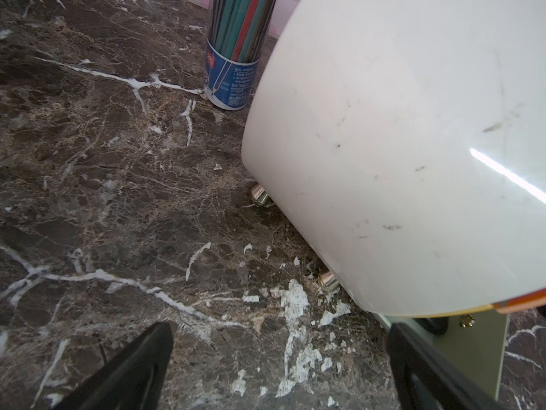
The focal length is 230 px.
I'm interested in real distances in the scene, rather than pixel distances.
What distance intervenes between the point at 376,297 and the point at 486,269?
0.241 ft

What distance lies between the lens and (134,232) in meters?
0.235

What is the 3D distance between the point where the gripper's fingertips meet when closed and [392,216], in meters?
0.080

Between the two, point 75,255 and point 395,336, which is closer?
point 395,336

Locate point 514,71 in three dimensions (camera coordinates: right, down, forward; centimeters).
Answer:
(9.1, -4.7, 8.4)

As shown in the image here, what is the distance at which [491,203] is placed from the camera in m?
0.094

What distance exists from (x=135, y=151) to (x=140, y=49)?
0.154 metres

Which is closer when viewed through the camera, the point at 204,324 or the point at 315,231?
the point at 315,231

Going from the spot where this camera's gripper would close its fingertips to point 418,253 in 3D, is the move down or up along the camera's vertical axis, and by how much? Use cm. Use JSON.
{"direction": "up", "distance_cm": 2.5}

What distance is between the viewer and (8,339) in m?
0.180

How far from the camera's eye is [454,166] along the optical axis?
0.097 meters

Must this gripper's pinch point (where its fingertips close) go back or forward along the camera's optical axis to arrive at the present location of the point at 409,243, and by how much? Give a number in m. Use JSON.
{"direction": "forward", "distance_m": 0.028}

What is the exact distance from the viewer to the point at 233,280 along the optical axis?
0.811 feet

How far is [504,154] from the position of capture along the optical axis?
3.47 inches

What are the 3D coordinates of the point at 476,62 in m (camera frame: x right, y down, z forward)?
(0.080, -0.052, 0.087)

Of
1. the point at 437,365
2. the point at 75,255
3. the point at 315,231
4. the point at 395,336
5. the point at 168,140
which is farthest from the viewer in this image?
the point at 168,140

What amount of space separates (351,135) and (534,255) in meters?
0.091

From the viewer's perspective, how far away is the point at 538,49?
0.266ft

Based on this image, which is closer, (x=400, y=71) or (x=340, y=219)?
(x=400, y=71)

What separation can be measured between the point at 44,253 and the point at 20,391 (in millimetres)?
95

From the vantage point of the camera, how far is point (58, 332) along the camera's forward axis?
19.0 cm

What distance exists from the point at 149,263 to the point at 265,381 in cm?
15.6

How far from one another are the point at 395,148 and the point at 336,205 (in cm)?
4.8

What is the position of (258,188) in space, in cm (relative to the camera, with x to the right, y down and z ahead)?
(-1.8, -1.9, 28.3)

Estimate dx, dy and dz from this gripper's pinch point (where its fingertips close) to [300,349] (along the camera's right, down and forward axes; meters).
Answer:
(0.027, 0.094, 0.148)

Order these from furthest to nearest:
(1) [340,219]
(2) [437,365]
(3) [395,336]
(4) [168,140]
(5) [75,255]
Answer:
(4) [168,140], (5) [75,255], (1) [340,219], (3) [395,336], (2) [437,365]

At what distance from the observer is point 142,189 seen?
0.827 feet
